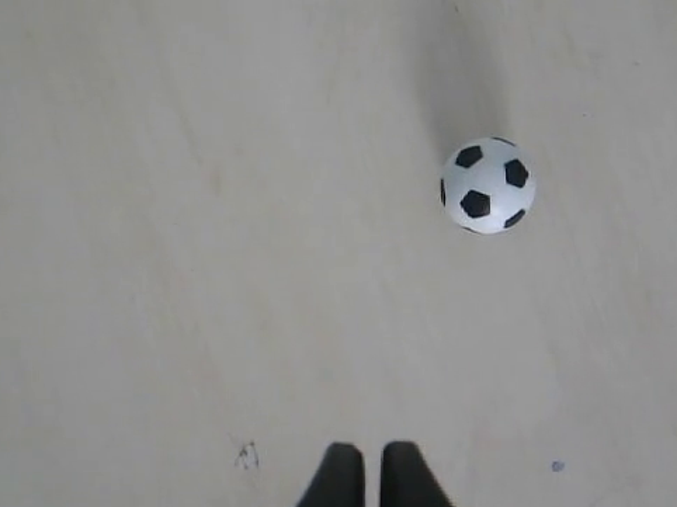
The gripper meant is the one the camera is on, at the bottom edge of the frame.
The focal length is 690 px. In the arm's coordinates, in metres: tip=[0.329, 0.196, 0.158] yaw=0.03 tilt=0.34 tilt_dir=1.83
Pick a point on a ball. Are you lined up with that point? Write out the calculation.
Ball: at (488, 186)
Where the gripper would land: (401, 377)
Error right in the image ≈ 0.030 m
Error up in the image ≈ 0.073 m
Image right, in the arm's axes = (cos(yaw), sin(yaw)) = (cos(0.03), sin(0.03)) = (1.000, 0.030)
Image up, in the arm's axes = (-sin(yaw), cos(yaw)) = (-0.030, 1.000)
Move = error right × image right + error up × image up = 0.030 × (1.000, 0.030) + 0.073 × (-0.030, 1.000) = (0.028, 0.074) m
Goal = tip + move = (0.329, 0.196) + (0.028, 0.074) = (0.357, 0.270) m
Length of the move = √(0.028² + 0.074²) = 0.079 m
Lined up (within 0.02 m)? 0.079 ≥ 0.02, so no
